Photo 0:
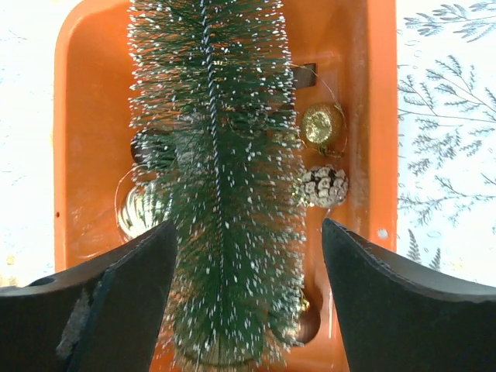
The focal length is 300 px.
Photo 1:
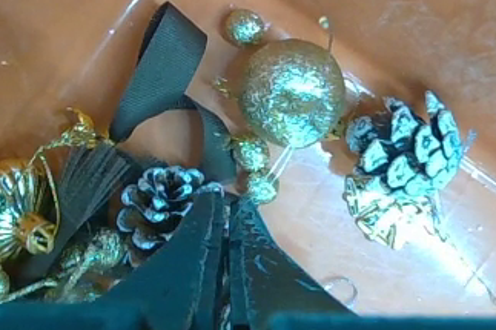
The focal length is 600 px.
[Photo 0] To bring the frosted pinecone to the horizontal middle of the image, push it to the left.
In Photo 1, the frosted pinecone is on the right.
